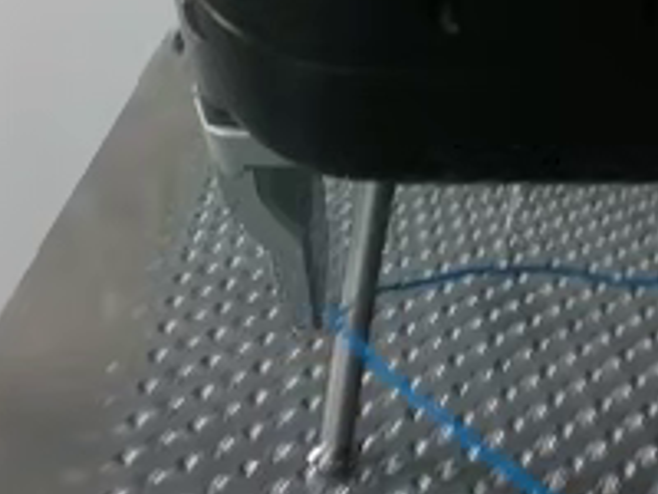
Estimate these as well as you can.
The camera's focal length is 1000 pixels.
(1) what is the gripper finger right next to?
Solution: a thin upright post
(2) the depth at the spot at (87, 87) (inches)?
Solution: Around 50.7 inches.
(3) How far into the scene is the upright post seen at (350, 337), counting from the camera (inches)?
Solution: I'd say 12.6 inches.
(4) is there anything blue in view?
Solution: yes, a blue cord
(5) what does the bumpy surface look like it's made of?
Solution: metal
